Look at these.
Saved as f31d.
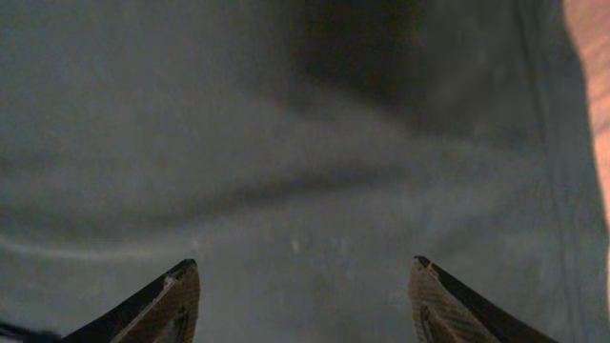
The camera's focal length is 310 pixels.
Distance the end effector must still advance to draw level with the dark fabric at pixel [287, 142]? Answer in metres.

0.090 meters

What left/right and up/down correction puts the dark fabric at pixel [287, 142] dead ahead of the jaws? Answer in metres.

0.009 meters left, 0.014 meters up

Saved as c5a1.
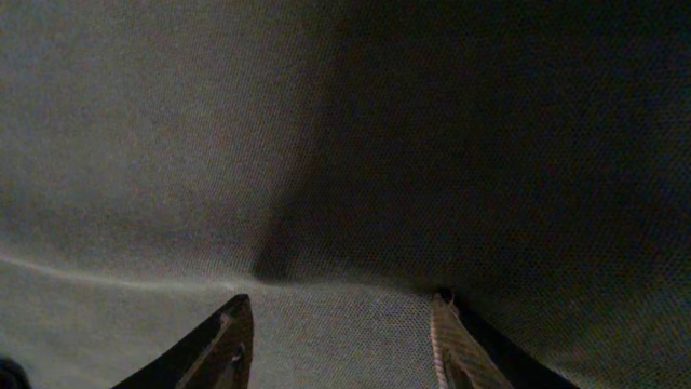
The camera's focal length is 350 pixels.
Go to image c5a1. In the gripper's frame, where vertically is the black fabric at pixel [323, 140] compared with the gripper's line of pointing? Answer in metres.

0.046 meters up

